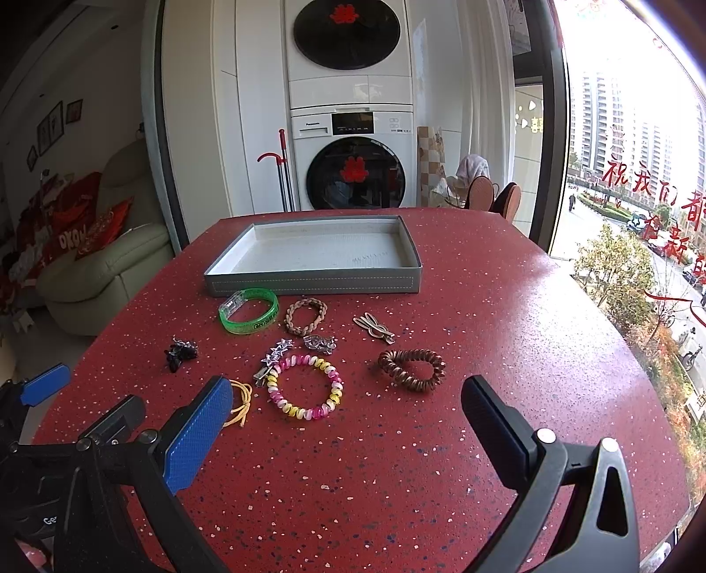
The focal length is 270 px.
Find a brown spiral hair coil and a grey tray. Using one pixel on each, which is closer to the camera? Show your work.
Brown spiral hair coil: at (388, 361), depth ≈ 22.3 cm
Grey tray: at (361, 253), depth ≈ 42.4 cm
Depths: 22.3 < 42.4
Closer: brown spiral hair coil
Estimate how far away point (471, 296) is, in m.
0.322
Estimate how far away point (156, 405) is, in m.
0.204
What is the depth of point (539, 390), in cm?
19.4
